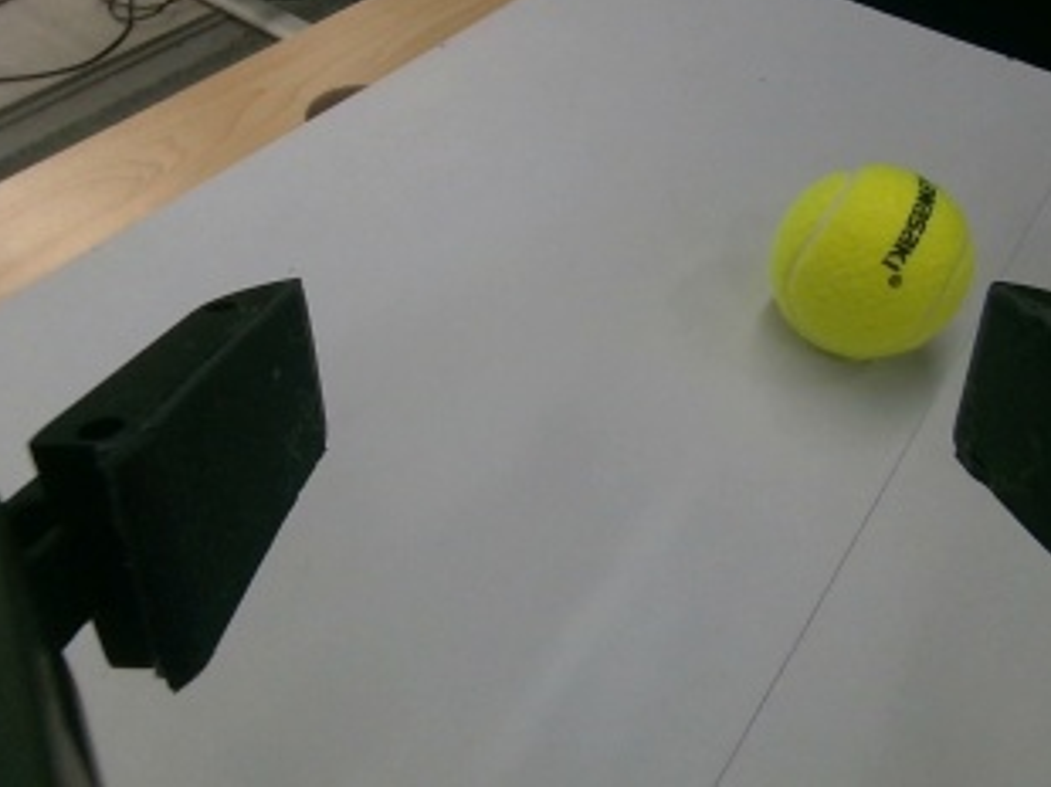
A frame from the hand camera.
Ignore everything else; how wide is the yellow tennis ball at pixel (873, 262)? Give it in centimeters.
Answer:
6.3
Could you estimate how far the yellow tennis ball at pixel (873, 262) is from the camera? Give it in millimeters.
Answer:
229
